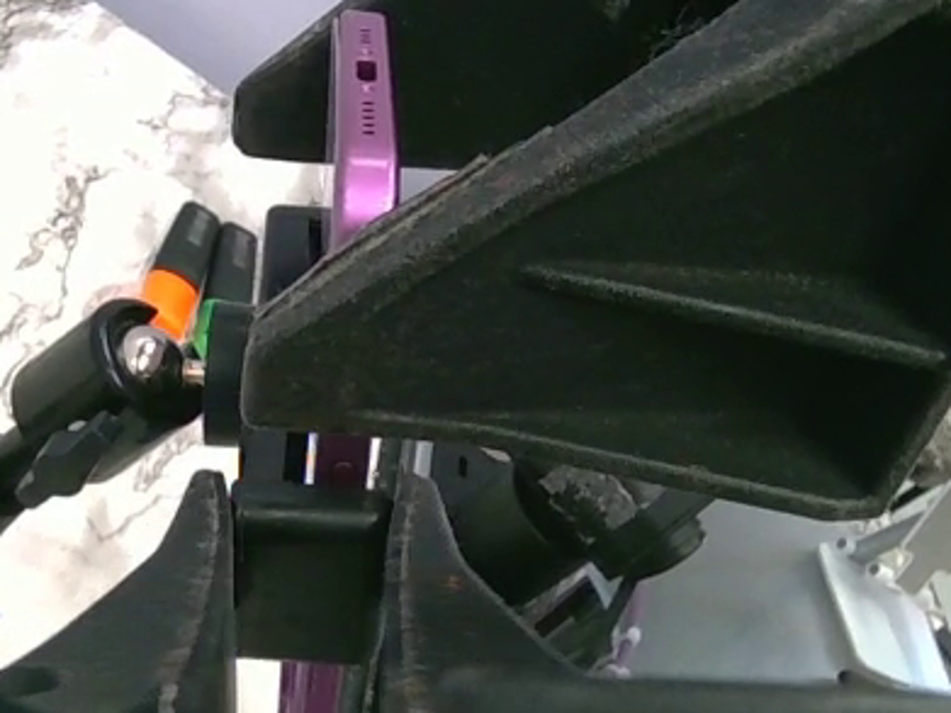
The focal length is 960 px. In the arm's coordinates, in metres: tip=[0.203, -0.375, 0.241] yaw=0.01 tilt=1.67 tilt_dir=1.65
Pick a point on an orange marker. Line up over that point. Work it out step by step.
Orange marker: pixel (173, 283)
Going straight down, the gripper lands at: (324, 500)
Gap right in the picture: about 0.027 m (as if seen from straight overhead; perspective puts the point's pixel left of the landing spot)
Gap up in the picture: about 0.286 m
Picture right, in the arm's axes = (cos(yaw), sin(yaw)) = (cos(0.01), sin(0.01)) = (1.000, 0.010)
Picture up, in the arm's axes = (-sin(yaw), cos(yaw)) = (-0.010, 1.000)
Move = gap right * picture right + gap up * picture up = 0.027 * (1.000, 0.010) + 0.286 * (-0.010, 1.000) = (0.024, 0.286) m
New position = tip + move = (0.203, -0.375) + (0.024, 0.286) = (0.227, -0.089) m
Length of the move = sqrt(0.024^2 + 0.286^2) = 0.287 m
Lined up before moving (within 0.02 m)? 0.287 >= 0.02, so no
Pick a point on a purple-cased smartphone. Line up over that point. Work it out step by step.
Purple-cased smartphone: pixel (363, 142)
Going straight down, the gripper lands at: (324, 500)
Gap right in the picture: about -0.026 m (as if seen from straight overhead; perspective puts the point's pixel right of the landing spot)
Gap up in the picture: about 0.012 m
Picture right, in the arm's axes = (cos(yaw), sin(yaw)) = (cos(0.01), sin(0.01)) = (1.000, 0.010)
Picture up, in the arm's axes = (-sin(yaw), cos(yaw)) = (-0.010, 1.000)
Move = gap right * picture right + gap up * picture up = -0.026 * (1.000, 0.010) + 0.012 * (-0.010, 1.000) = (-0.026, 0.012) m
New position = tip + move = (0.203, -0.375) + (-0.026, 0.012) = (0.177, -0.363) m
Length of the move = sqrt((-0.026)^2 + 0.012^2) = 0.029 m
Lined up before moving (within 0.02 m)? 0.029 >= 0.02, so no
